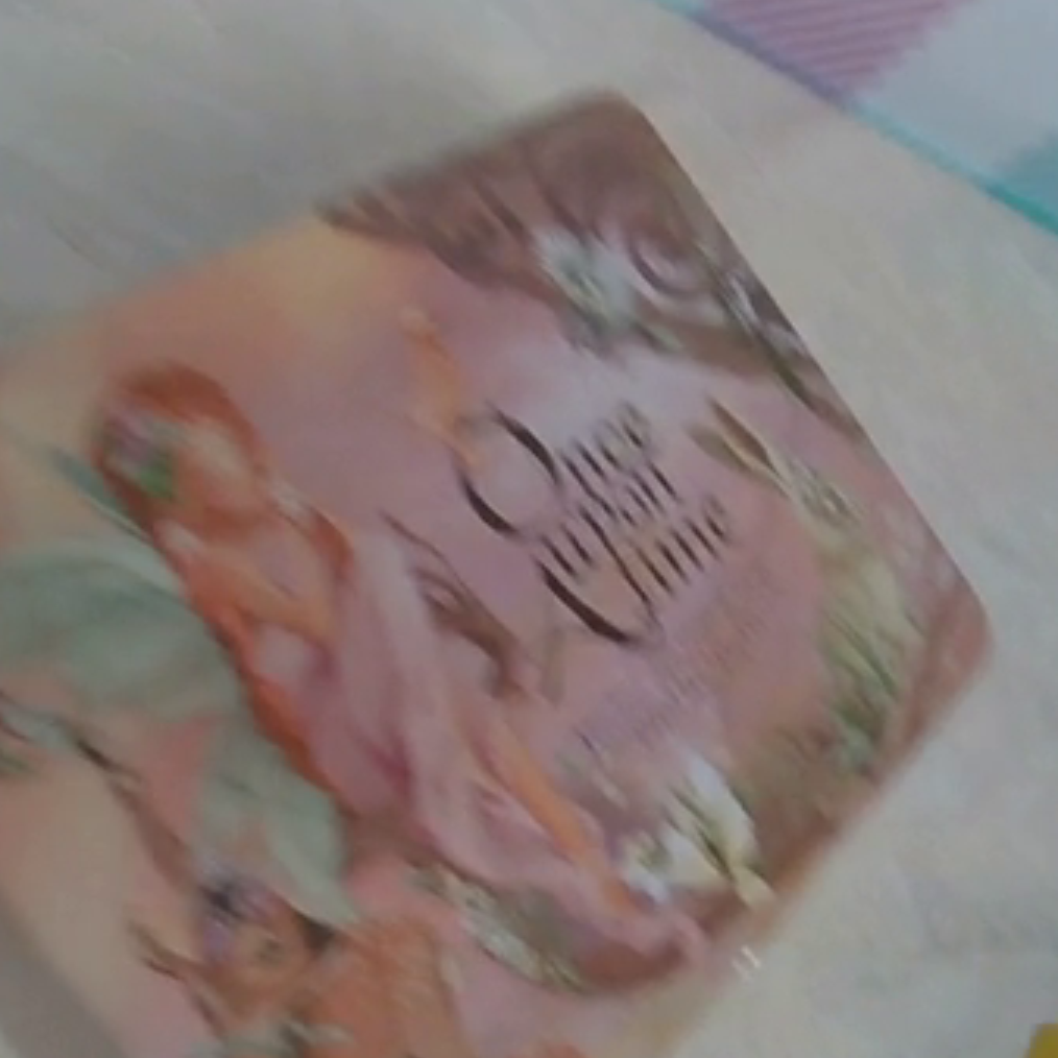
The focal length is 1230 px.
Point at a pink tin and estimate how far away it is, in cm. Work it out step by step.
Position in the image: (342, 687)
Endpoints: (158, 283), (687, 1028)
Span in pixels = √((687 − 158)² + (1028 − 283)²) = 914 px
Actual span ≈ 17.6 cm
Distance from the camera = focal length × actual span ÷ span in pixels = 1230 × 17.6 ÷ 914 = 23.7 cm
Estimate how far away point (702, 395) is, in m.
0.29
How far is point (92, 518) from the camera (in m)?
0.21
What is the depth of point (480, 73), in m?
0.42
